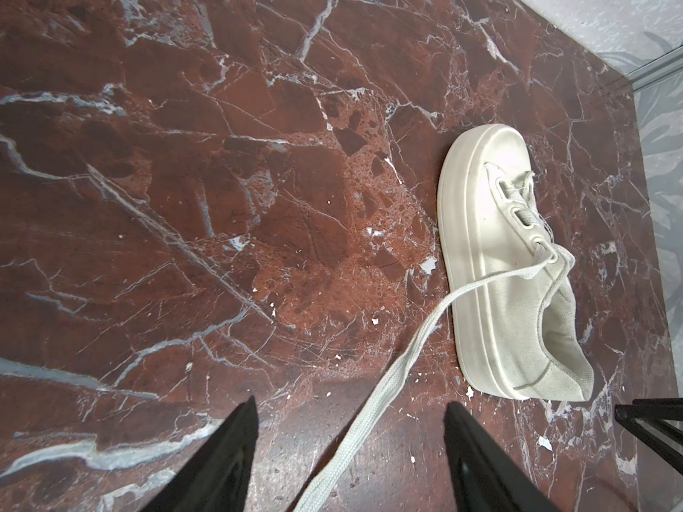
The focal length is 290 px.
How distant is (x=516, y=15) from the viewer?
399mm

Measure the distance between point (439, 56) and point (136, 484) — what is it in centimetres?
42.7

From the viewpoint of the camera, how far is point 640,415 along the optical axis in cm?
27.1

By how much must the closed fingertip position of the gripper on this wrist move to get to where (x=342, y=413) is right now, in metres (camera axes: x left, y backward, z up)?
(0.001, -0.128, -0.063)

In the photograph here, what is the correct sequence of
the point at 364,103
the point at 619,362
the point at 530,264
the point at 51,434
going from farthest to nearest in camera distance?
the point at 619,362
the point at 364,103
the point at 530,264
the point at 51,434

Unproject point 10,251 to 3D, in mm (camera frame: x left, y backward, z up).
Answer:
(173, -155, 2)

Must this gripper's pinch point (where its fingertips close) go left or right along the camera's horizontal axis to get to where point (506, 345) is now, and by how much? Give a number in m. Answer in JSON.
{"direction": "right", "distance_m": 0.136}

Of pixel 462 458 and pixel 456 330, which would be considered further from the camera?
pixel 456 330

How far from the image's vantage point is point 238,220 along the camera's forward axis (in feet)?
0.676

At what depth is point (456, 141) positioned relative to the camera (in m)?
0.294

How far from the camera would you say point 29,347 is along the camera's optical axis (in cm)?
15.4

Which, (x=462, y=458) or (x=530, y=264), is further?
(x=530, y=264)

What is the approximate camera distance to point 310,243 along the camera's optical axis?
0.745 feet

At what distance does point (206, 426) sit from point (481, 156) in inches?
11.66

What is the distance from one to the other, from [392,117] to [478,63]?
169 millimetres

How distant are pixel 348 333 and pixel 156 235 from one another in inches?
5.85

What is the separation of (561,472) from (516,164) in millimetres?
333

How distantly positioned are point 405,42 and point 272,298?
0.278 meters

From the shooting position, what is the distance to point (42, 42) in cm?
17.1

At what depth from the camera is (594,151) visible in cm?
45.6

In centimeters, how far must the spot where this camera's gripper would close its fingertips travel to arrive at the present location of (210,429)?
13.3

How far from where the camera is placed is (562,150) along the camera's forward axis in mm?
411

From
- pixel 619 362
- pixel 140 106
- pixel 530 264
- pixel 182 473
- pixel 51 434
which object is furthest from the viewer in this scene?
pixel 619 362

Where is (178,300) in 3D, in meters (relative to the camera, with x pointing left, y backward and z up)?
(0.102, -0.185, -0.026)

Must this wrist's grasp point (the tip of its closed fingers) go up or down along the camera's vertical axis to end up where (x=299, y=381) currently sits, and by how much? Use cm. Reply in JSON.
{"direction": "down", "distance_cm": 3.5}

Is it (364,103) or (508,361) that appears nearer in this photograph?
(508,361)

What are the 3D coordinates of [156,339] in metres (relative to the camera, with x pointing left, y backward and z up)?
(0.112, -0.177, -0.047)
